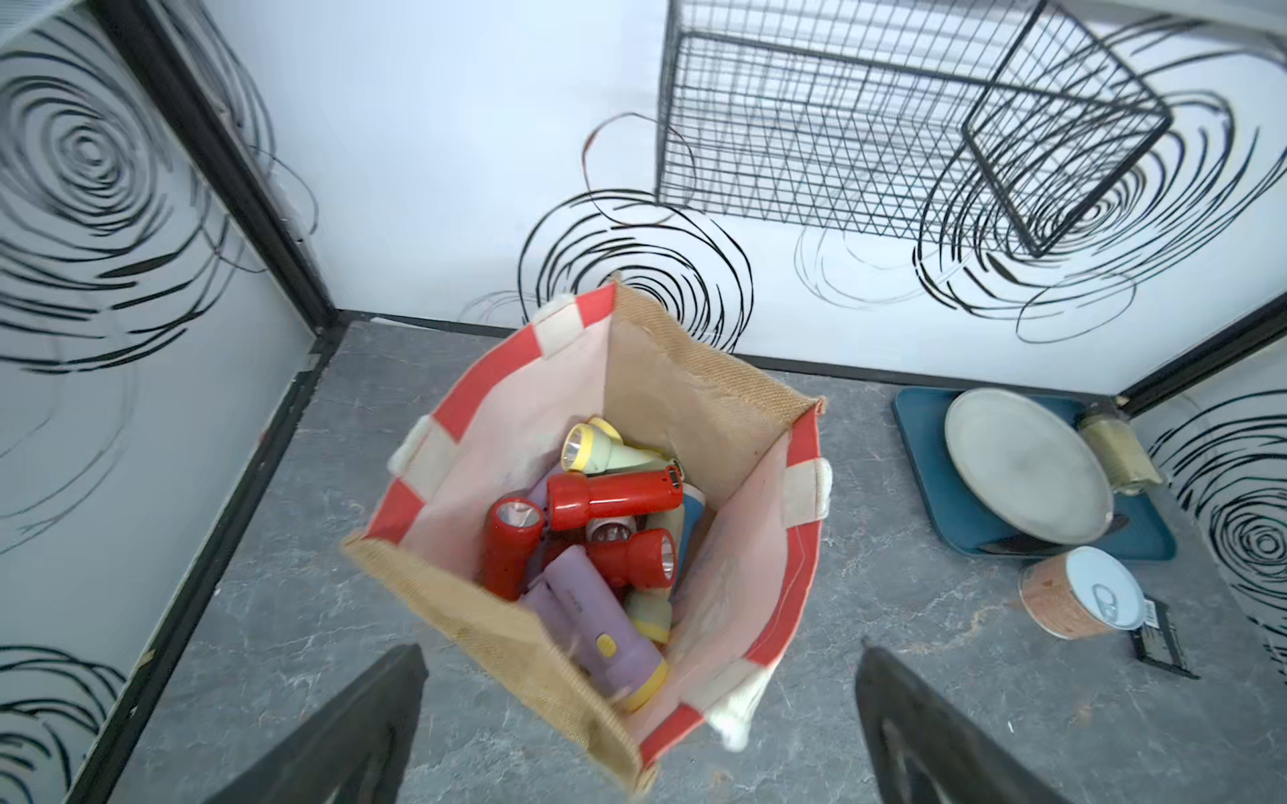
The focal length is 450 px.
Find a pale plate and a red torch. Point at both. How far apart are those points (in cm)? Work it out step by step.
Pale plate: at (1025, 461), depth ~ 57.8 cm
Red torch: at (511, 537), depth ~ 36.7 cm
Gap in the image plane ~ 60.3 cm
Depth gap = 57.8 - 36.7 = 21.1 cm
Distance = sqrt(gap in the image plane**2 + depth gap**2) = sqrt(60.3**2 + 21.1**2) = 63.9 cm
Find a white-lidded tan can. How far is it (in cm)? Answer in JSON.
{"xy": [1079, 593], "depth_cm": 44.6}
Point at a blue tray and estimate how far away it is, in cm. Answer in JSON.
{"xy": [967, 526], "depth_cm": 53.3}
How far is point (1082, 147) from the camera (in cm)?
42.8
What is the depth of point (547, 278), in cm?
59.0
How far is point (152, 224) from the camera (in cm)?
40.6
